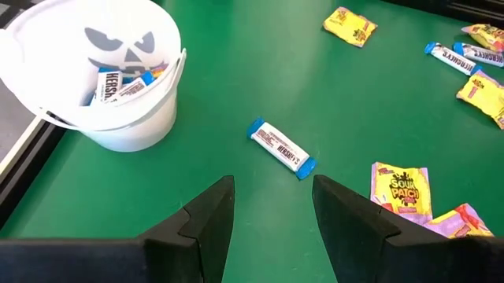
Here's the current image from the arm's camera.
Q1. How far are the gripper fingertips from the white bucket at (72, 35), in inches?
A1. 11.4 inches

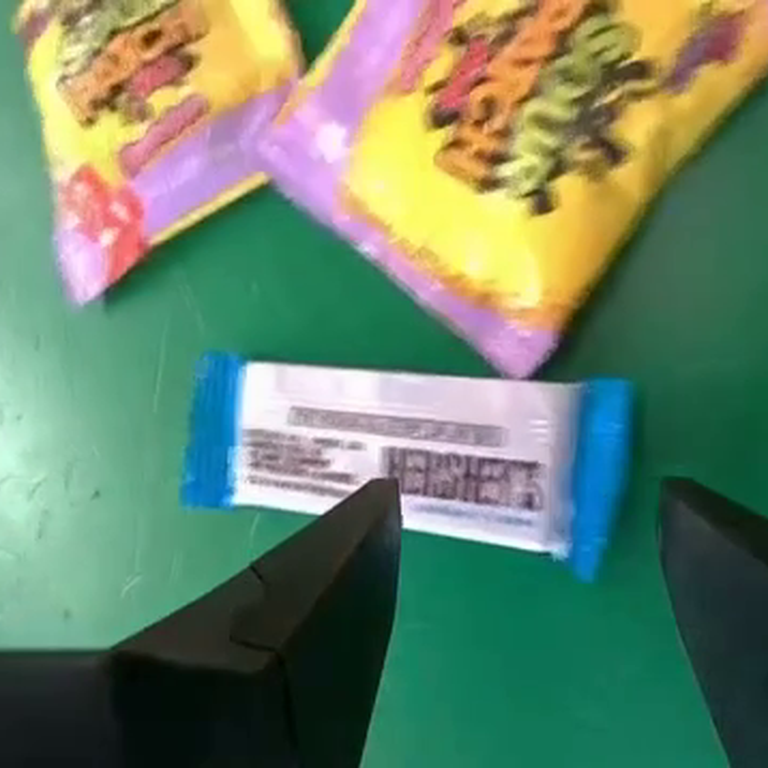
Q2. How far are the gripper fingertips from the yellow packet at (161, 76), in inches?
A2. 5.1 inches

